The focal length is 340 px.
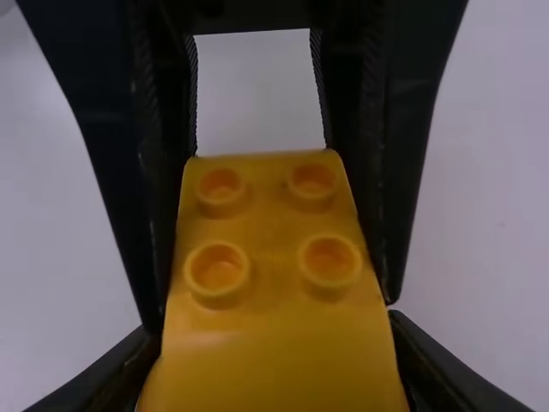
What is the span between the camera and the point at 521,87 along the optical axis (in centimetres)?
17.6

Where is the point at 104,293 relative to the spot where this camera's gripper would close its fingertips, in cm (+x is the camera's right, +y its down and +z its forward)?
(-6.3, -0.5, 2.7)

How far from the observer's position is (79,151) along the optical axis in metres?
0.172

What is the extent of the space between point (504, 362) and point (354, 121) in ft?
0.272

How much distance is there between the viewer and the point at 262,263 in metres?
0.060

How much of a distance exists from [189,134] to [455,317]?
0.098 m

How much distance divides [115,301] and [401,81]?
0.116 m

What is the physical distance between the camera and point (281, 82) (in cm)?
19.6

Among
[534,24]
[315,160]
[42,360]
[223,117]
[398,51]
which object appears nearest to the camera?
[398,51]

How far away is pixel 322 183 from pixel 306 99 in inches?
4.98

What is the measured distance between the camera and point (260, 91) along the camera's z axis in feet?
0.630

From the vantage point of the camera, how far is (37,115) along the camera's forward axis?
19.5 centimetres

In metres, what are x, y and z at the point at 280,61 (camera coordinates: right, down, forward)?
(0.003, -0.093, 0.211)

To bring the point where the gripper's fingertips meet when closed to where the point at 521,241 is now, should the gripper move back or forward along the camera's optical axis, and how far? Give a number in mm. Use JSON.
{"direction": "forward", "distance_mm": 26}

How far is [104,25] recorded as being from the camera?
0.043 m

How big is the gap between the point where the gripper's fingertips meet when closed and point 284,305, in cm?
4.3

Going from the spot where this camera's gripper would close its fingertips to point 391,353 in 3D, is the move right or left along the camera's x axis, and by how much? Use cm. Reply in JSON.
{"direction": "right", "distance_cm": 1.9}

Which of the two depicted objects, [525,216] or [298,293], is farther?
[525,216]

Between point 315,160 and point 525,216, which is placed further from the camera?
point 525,216

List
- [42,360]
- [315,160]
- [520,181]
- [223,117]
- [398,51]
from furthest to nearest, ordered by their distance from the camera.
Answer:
1. [223,117]
2. [520,181]
3. [42,360]
4. [315,160]
5. [398,51]

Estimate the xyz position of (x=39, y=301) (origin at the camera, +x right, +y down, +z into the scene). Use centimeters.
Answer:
(-8.6, 3.3, 12.1)

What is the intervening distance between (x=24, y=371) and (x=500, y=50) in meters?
0.278

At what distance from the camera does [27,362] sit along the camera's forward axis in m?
0.109

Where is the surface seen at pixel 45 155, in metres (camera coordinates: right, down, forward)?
(-0.119, -0.028, 0.172)

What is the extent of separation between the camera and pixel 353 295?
2.26 inches

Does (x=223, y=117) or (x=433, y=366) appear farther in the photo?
(x=223, y=117)

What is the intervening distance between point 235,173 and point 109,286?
0.084m
